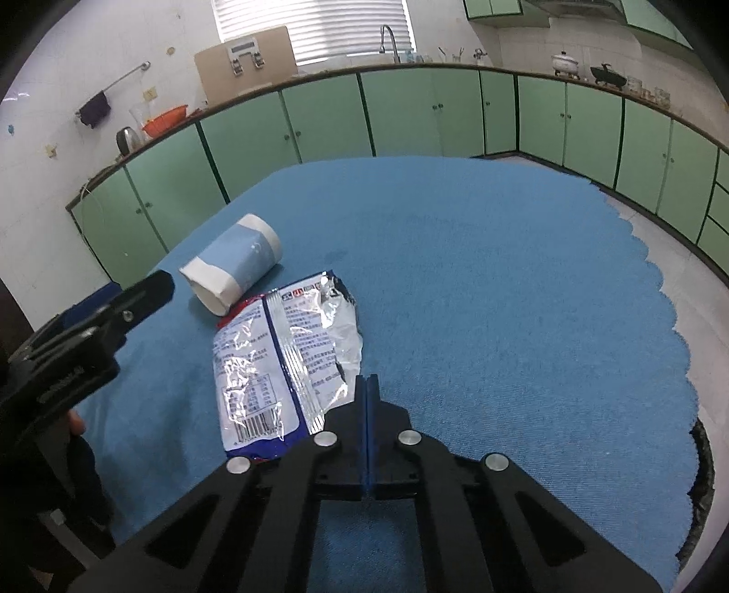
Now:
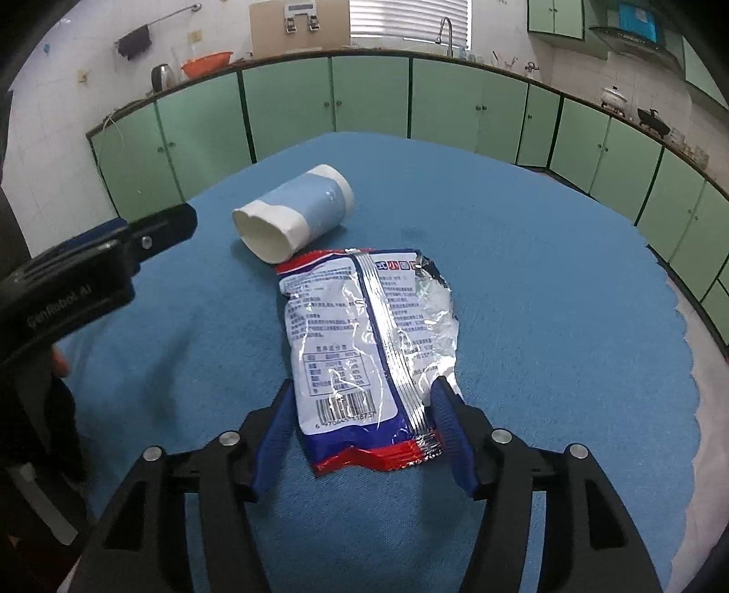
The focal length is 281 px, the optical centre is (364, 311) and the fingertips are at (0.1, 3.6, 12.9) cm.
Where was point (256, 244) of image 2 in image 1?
[206, 300]
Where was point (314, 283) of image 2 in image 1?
[230, 329]
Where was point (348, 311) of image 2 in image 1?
[258, 344]
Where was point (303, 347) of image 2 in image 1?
[221, 382]
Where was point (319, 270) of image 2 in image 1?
[237, 316]
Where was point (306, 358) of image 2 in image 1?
[225, 391]
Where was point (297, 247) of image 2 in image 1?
[231, 303]
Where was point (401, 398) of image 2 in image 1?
[302, 409]
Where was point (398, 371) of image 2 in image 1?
[300, 385]
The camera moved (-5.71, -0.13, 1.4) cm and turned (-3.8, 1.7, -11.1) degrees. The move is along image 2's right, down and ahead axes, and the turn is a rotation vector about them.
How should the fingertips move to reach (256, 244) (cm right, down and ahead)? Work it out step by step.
In image 1: (206, 300)
Lens distortion: too large to triangulate
Depth ≈ 17.9 cm
Right of the camera ≈ -7.5 cm
Down from the camera ≈ -4.6 cm
From the fingertips = (right, down, depth) - fingertips = (-7.5, -4.6, 17.9) - (0.1, 3.6, 12.9) = (-7.6, -8.2, 5.0) cm
If I closed now, would that point be between the fingertips? no
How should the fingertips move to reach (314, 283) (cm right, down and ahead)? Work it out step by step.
In image 1: (230, 329)
Lens distortion: too large to triangulate
Depth ≈ 13.4 cm
Right of the camera = (x - centre x) × depth / focal length = (314 - 364) × 13.4 / 281 = -2.4 cm
Down from the camera = (y - centre y) × depth / focal length = (283 - 311) × 13.4 / 281 = -1.3 cm
From the fingertips = (right, down, depth) - fingertips = (-2.4, -1.3, 13.4) - (0.1, 3.6, 12.9) = (-2.5, -4.9, 0.5) cm
If I closed now, would that point be between the fingertips? no
